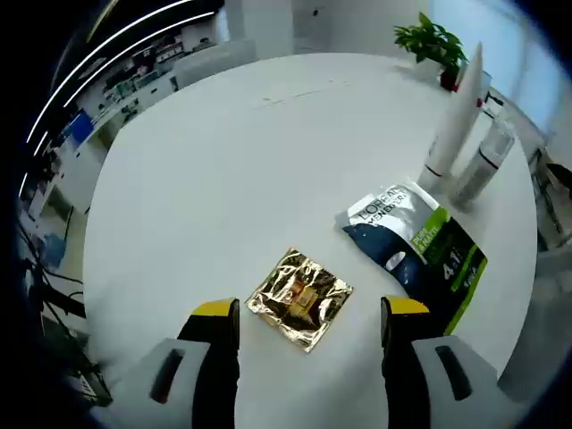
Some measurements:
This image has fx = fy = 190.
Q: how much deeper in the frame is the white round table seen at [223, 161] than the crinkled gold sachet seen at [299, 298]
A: 8.9 cm
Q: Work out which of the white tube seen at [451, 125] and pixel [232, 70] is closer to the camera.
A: the white tube seen at [451, 125]
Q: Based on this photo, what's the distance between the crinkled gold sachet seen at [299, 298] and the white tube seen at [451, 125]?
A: 20.4 cm
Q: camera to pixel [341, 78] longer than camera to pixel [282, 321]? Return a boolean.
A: true
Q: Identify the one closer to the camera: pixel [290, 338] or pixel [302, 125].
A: pixel [290, 338]
